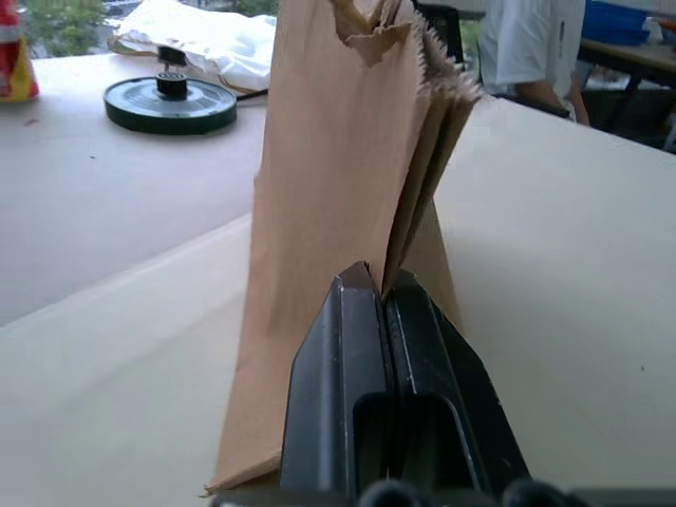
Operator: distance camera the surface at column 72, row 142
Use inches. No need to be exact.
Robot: 13 inches.
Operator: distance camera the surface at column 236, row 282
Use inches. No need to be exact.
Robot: 9 inches.
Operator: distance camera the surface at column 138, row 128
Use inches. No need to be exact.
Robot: 14 inches.
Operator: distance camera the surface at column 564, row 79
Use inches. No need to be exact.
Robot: 48 inches.
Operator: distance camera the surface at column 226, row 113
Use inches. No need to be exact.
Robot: 15 inches.
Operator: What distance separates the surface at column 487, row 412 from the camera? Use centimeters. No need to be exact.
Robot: 6 centimeters.
